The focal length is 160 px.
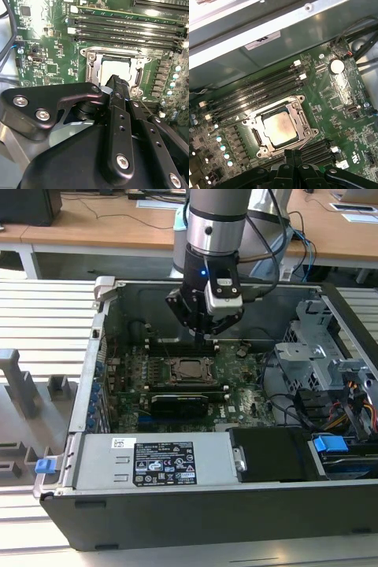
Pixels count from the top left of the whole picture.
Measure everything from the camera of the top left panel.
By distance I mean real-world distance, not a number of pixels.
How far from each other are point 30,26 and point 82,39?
0.070 metres

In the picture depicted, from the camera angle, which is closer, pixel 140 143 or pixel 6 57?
pixel 140 143

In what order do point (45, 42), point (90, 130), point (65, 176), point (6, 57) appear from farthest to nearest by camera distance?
point (45, 42) > point (6, 57) > point (90, 130) > point (65, 176)

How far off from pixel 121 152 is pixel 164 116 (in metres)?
0.234

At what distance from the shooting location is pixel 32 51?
21.5cm

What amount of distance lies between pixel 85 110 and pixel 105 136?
0.113 feet

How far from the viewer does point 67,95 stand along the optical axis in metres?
0.092

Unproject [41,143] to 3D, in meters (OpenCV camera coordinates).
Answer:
(-0.023, 0.022, 0.070)

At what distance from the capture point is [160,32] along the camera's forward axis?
0.201 meters

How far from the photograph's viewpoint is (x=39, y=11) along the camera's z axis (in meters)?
0.200

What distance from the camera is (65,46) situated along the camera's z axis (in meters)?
0.219

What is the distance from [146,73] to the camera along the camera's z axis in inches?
9.15

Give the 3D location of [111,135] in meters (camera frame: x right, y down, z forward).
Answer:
(0.008, 0.019, 0.073)

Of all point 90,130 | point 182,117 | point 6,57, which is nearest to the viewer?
point 90,130

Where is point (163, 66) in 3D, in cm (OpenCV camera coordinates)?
(10.3, -4.1, 22.4)

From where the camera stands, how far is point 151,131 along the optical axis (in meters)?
0.089

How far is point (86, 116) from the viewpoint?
0.109m

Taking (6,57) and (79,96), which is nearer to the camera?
(79,96)

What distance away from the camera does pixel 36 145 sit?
6.8 centimetres

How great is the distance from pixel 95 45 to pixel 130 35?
1.93 inches

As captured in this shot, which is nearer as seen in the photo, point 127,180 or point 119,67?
point 127,180

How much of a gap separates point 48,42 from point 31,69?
0.161 ft

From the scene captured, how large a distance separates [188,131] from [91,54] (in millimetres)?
216
